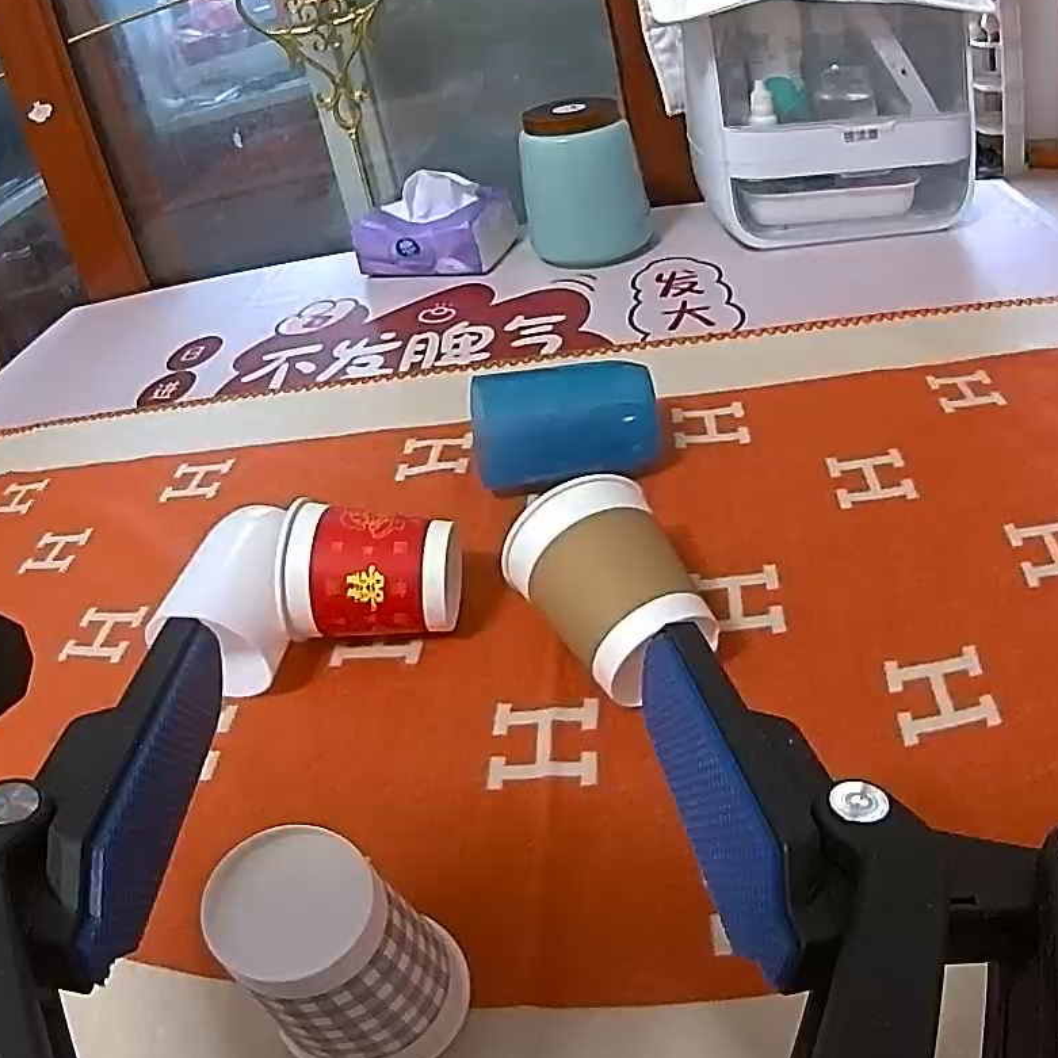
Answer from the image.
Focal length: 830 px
<question>Switching this landscape shot to portrait by rotating it 90 degrees to the right, is the blue plastic tumbler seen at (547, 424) below or above the red cup seen at (361, 577)?
A) above
B) below</question>
<answer>B) below</answer>
<question>If this photo were rotated 180 degrees, would the blue plastic tumbler end up to the right or left of the grey-and-white checked paper cup seen at (361, 981)?
A) left
B) right</question>
<answer>A) left</answer>
